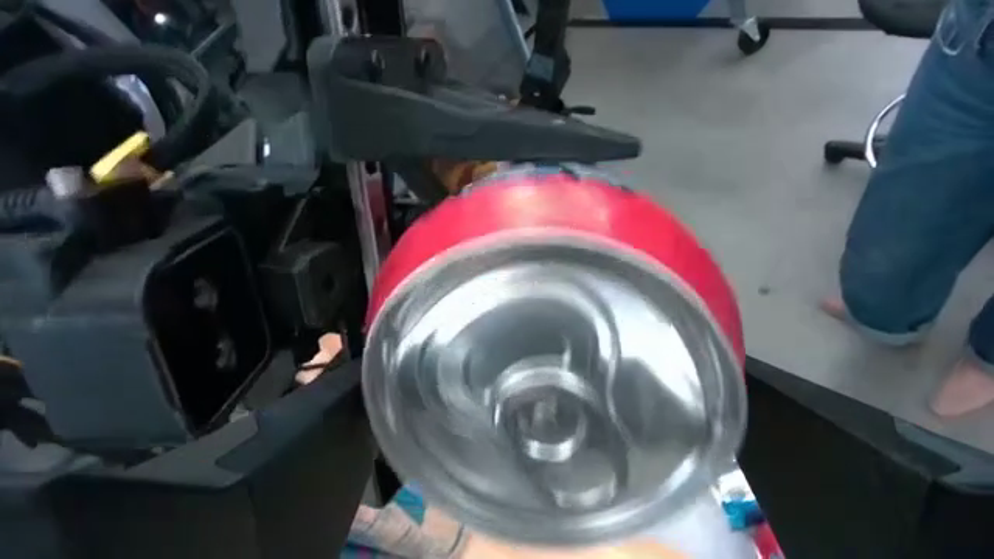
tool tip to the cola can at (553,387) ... 3 centimeters.
